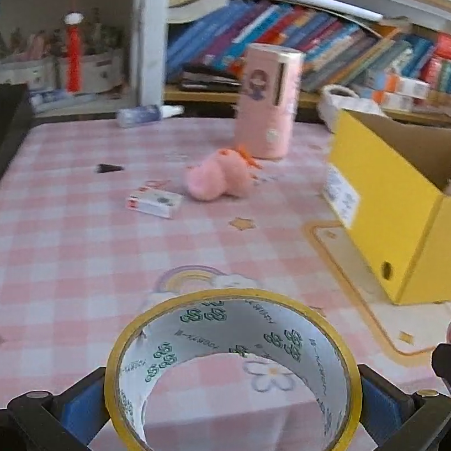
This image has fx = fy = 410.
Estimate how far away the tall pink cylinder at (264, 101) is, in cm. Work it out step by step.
Actual size ~ 8.5 cm
Edge pixels: (238, 97), (297, 107)
Size in pixels = sqrt((297 - 238)**2 + (107 - 97)**2) = 60 px
Distance = focal length * actual size / size in pixels = 410 * 8.5 / 60 = 58.1 cm
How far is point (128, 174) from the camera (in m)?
0.515
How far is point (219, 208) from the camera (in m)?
0.467
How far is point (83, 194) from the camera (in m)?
0.465
